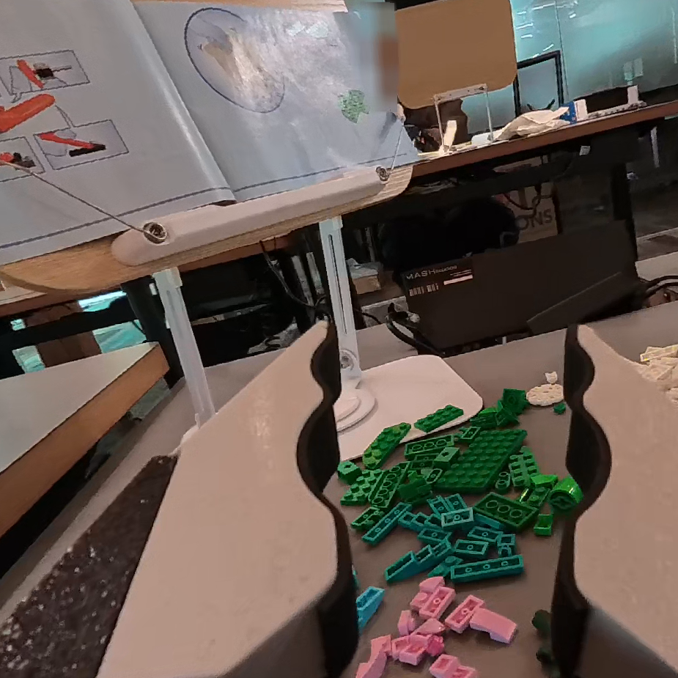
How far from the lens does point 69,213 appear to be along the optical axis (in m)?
0.337

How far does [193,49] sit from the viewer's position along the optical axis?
0.410 meters

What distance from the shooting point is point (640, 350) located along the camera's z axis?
0.419 metres

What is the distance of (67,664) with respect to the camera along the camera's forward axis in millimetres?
67

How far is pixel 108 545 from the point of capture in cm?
8.2

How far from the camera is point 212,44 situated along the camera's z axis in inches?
16.54

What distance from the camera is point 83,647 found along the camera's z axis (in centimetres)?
6.9

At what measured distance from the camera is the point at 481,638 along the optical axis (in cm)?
21.2
